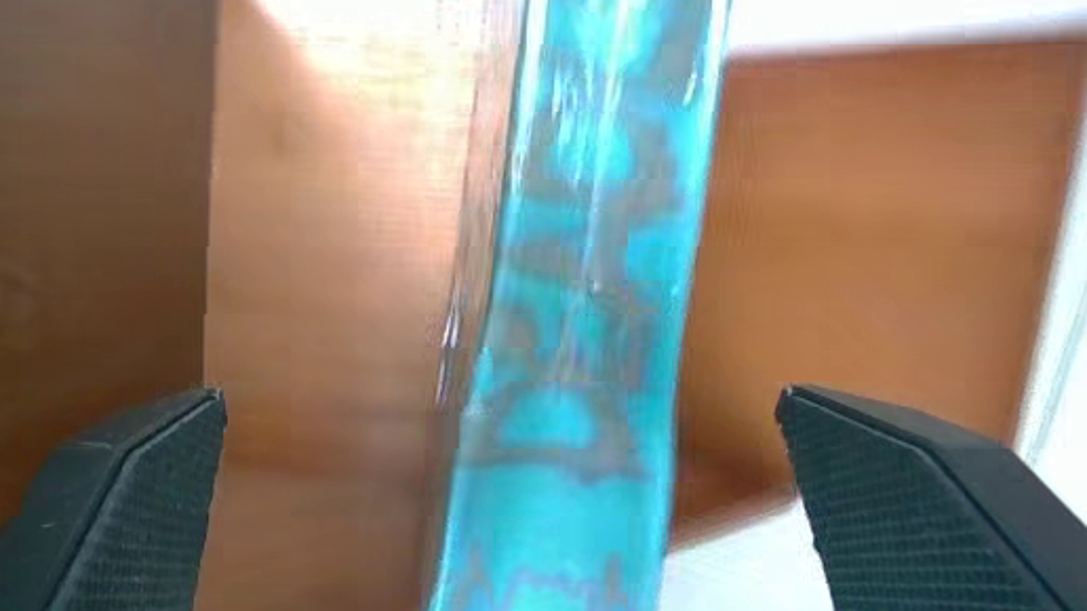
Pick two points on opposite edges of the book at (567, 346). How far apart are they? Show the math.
Actual size ≈ 2.5 cm
Endpoints: (480, 333), (680, 363)
Size in pixels = sqrt((680 - 480)^2 + (363 - 333)^2) = 202 px
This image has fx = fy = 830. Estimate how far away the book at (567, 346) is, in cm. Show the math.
Distance = focal length * actual size / size in pixels = 830 * 2.5 / 202 = 10.3 cm
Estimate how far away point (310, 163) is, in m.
0.260
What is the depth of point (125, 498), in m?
0.072
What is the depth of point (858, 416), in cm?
8.9
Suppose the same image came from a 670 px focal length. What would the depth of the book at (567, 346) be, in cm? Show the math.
Distance = focal length * actual size / size in pixels = 670 * 2.5 / 202 = 8.3 cm
